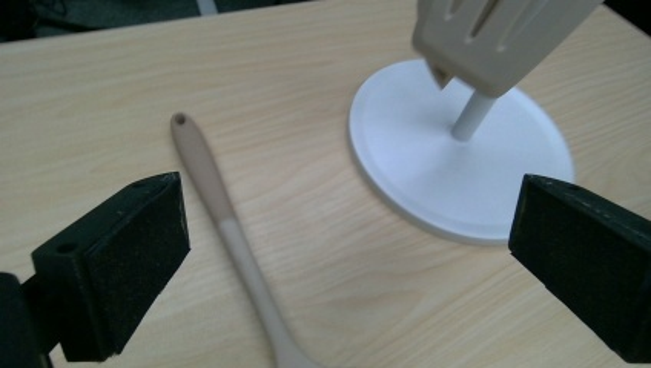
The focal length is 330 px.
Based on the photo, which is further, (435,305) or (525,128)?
(525,128)

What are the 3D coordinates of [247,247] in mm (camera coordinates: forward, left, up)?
(225, 52, -43)

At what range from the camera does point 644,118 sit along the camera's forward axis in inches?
14.56

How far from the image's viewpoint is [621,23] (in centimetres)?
47.9

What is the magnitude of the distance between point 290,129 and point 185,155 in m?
0.094

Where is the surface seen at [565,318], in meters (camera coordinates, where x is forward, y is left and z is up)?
(0.240, -0.175, -0.097)

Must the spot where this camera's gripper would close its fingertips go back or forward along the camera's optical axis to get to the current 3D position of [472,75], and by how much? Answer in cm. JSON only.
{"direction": "forward", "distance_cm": 8.0}

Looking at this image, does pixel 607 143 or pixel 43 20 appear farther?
pixel 43 20

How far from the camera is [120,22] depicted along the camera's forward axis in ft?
4.402

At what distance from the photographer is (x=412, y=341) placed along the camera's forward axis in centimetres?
22.0

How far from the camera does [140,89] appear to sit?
0.309 metres

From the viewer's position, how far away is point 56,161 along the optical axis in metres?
0.260

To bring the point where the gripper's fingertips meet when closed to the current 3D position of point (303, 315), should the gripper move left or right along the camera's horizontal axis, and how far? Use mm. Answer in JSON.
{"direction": "left", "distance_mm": 25}

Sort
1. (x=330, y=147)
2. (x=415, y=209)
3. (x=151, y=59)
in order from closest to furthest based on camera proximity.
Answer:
(x=415, y=209)
(x=330, y=147)
(x=151, y=59)

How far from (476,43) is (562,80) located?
0.291 m

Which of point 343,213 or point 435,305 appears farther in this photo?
point 343,213

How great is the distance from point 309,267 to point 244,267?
0.153ft

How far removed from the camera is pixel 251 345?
0.209 m

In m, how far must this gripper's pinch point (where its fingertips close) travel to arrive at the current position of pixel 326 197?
0.160

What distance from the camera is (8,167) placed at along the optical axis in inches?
9.97

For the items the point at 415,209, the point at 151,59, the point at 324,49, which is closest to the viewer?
the point at 415,209

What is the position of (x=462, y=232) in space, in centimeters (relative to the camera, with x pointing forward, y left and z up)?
(25.6, -10.6, -3.7)

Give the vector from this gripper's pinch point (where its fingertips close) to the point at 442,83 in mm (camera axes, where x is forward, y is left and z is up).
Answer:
(104, -66, 67)

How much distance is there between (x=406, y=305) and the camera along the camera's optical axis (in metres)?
0.232

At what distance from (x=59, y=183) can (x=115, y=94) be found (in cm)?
9.7

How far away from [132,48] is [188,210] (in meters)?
0.202

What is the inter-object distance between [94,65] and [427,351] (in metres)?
0.381
